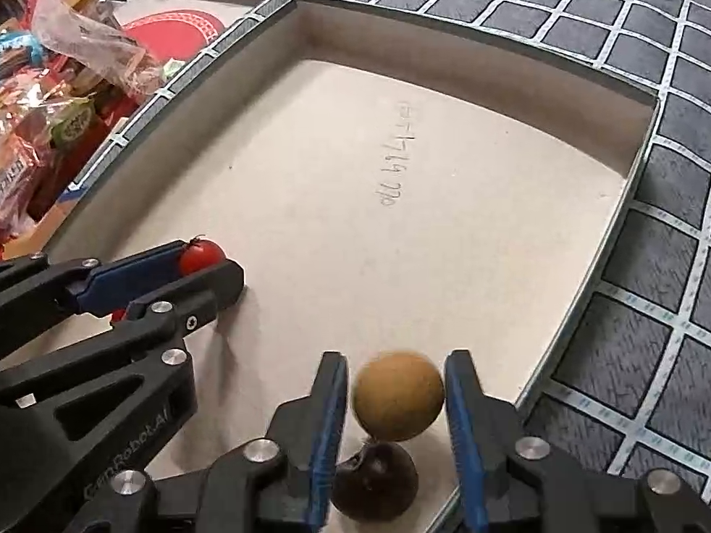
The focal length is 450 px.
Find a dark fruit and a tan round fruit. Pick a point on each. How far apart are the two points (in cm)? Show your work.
Dark fruit: pixel (377, 483), depth ≈ 11.5 cm
Tan round fruit: pixel (397, 395), depth ≈ 10.7 cm
Offset in the image plane ≈ 3.0 cm
Depth offset = 11.5 - 10.7 = 0.8 cm
Straight-line distance = √(offset in the image plane² + depth offset²) = √(3.0² + 0.8²) = 3.1 cm
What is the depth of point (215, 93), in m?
0.219
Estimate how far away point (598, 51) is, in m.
0.216
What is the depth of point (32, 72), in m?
0.493
